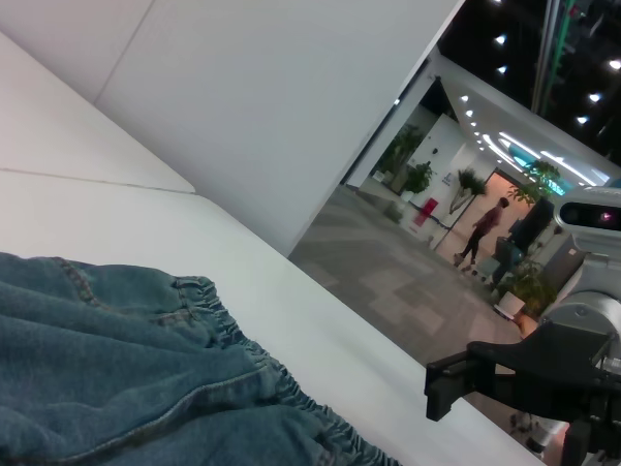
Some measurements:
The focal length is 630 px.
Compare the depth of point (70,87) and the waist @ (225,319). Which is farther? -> point (70,87)
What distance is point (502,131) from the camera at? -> 505.7 cm
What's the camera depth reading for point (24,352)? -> 31.1 cm
